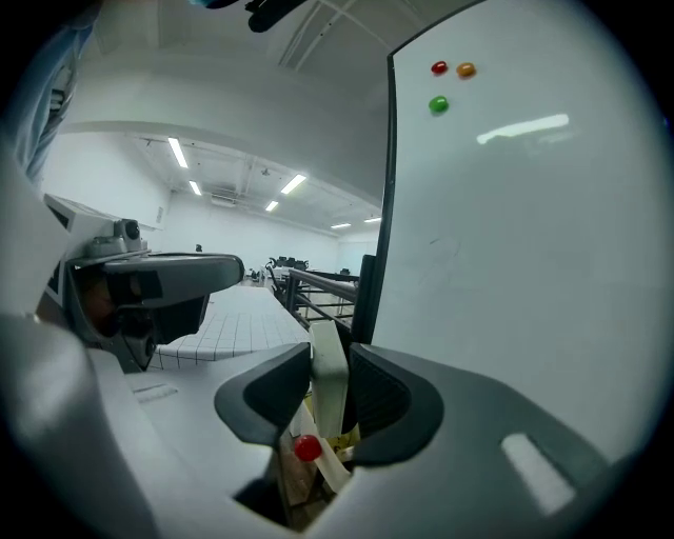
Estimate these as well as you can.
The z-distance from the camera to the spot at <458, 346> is 124 millimeters.
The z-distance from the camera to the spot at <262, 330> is 723 millimeters.
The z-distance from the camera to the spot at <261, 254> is 5220 millimeters.
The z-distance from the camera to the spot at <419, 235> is 177 millimeters.
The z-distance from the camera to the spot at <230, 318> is 764 millimeters.
